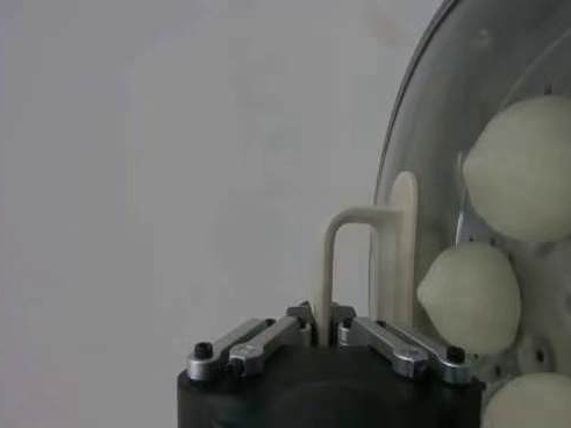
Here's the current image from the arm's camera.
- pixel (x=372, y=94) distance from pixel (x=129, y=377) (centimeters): 49
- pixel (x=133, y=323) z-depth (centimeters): 50
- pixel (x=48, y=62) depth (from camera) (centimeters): 52
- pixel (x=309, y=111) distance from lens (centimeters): 52
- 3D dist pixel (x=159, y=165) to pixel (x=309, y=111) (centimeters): 21
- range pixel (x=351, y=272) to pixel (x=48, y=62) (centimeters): 49
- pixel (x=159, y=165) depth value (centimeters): 52
